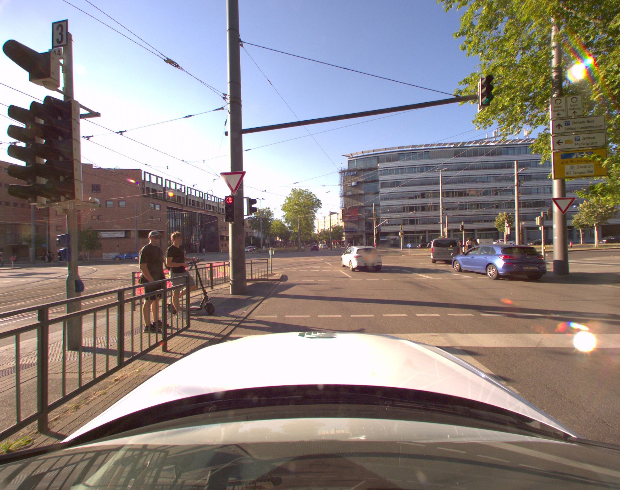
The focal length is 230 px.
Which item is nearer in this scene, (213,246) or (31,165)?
(31,165)

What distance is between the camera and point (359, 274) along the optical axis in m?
12.0

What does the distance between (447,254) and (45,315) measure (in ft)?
61.7

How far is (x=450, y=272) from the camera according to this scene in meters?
11.8

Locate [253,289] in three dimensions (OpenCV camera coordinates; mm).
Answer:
(-2129, 1601, 8126)

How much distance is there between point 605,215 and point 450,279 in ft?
103

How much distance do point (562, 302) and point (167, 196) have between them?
2975 inches

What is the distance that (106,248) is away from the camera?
52.1m

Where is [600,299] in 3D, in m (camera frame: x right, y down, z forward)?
(7.59, 1.46, 6.14)

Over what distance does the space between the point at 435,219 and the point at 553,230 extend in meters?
29.5

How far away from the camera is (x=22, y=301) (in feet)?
26.0

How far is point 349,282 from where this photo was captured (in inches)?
367

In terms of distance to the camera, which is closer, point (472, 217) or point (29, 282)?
point (29, 282)

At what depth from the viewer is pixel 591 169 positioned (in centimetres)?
990

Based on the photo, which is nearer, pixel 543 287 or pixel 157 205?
pixel 543 287

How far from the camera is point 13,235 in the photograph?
169ft

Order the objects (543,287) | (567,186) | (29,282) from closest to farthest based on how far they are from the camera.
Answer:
(543,287), (29,282), (567,186)

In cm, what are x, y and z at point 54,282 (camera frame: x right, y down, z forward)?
(-1408, 210, 1257)

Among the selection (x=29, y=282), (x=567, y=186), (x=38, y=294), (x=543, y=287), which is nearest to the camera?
(x=543, y=287)

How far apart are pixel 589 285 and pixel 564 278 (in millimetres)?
1858

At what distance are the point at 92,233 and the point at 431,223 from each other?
245 feet

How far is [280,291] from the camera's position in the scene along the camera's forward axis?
7828 millimetres

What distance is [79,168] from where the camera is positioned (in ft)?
10.4
